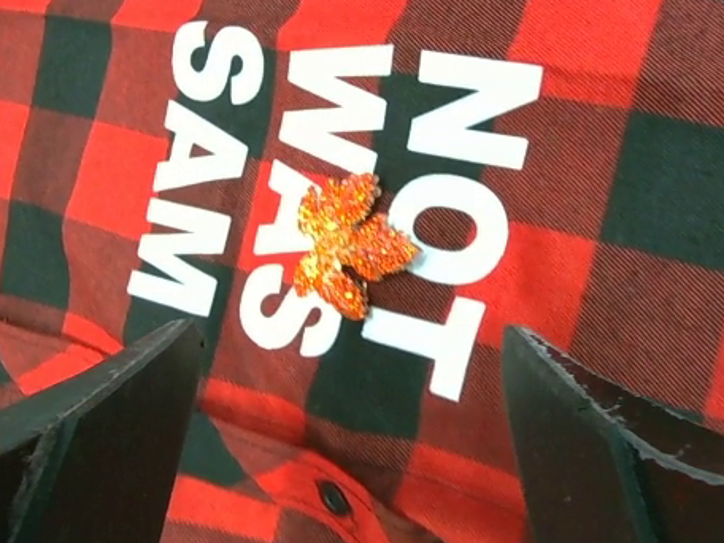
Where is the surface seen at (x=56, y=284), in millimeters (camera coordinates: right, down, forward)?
(-119, 5, 245)

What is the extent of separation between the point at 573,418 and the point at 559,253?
0.292ft

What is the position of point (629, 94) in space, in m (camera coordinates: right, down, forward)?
(0.075, -0.050, 0.168)

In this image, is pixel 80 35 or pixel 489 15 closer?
pixel 489 15

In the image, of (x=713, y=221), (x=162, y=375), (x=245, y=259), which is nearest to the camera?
(x=162, y=375)

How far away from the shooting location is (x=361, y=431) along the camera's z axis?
0.198 metres

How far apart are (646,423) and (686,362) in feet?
0.294

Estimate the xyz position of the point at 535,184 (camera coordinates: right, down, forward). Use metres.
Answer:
(0.051, -0.025, 0.179)

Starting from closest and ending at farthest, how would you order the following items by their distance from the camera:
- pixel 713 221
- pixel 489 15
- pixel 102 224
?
1. pixel 713 221
2. pixel 489 15
3. pixel 102 224

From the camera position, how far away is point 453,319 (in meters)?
0.187

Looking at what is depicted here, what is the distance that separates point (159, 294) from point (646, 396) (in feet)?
0.528

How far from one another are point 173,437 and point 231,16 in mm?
150

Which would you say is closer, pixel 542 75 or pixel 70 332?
pixel 542 75

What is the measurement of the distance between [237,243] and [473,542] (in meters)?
0.120

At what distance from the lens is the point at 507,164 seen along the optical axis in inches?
7.15

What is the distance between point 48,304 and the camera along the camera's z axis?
0.248 metres

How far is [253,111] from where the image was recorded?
21.2 cm

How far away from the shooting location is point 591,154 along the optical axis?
0.568ft

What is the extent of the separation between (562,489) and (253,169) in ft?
0.489

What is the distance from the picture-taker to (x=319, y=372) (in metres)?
0.204

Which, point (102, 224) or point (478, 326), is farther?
point (102, 224)

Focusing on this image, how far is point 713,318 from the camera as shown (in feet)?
0.532

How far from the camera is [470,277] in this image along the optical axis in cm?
18.6
